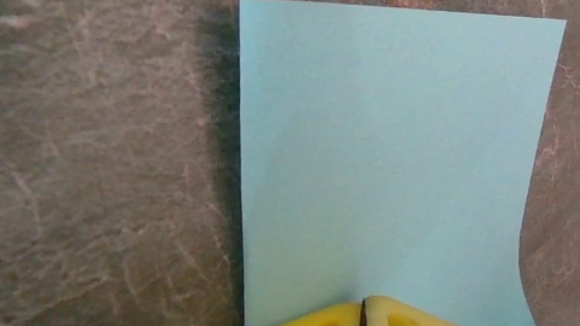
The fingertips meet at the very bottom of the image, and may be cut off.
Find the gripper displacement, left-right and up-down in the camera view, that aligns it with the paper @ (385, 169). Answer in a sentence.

Move 0.5 centimetres right and 2.5 centimetres up.

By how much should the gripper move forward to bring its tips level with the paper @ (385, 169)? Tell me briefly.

Roughly 1.8 centimetres ahead of the tips.

